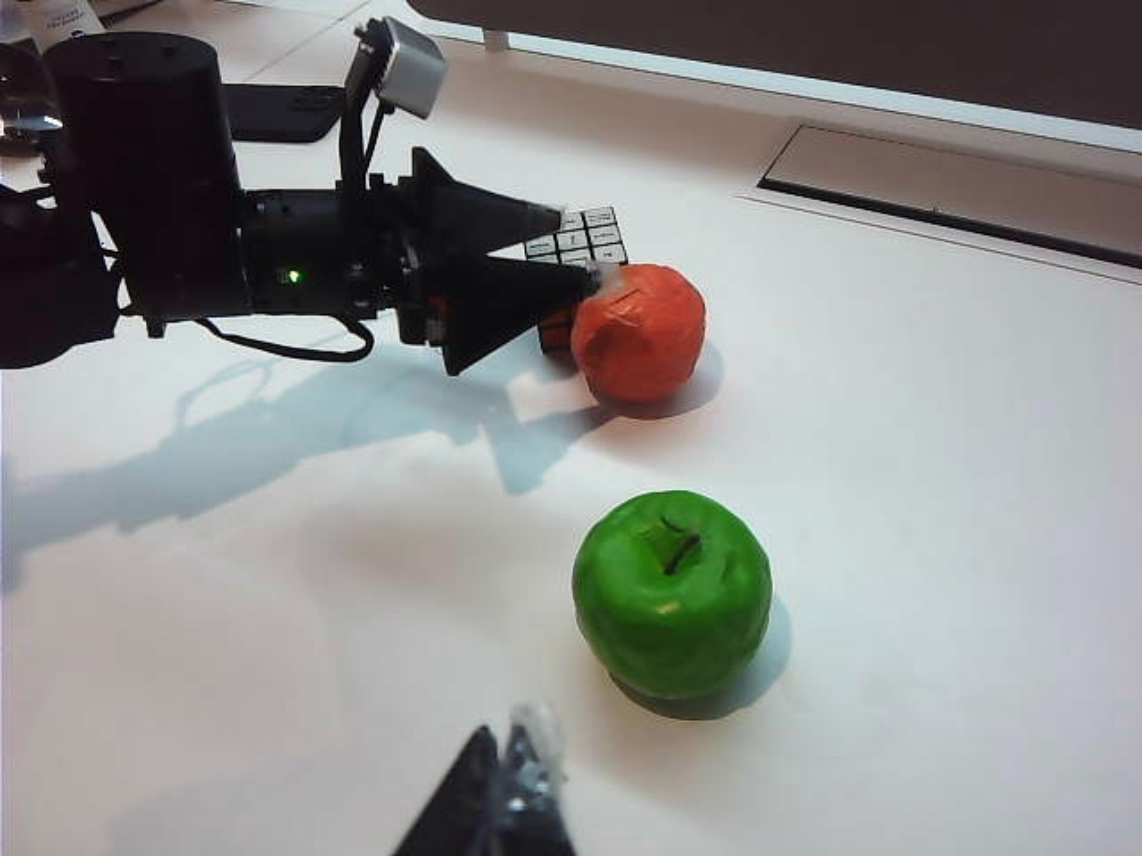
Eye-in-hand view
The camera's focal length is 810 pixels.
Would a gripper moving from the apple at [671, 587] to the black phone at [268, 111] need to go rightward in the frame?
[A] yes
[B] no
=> [B]
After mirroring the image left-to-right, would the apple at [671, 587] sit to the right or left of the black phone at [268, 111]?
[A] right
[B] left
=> [B]
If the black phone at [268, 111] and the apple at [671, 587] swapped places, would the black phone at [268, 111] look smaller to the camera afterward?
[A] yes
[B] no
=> [B]
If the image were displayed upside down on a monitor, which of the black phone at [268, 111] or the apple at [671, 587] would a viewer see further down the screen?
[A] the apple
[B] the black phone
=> [B]
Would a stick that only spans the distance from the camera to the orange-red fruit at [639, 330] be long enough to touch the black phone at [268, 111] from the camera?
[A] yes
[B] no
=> [B]
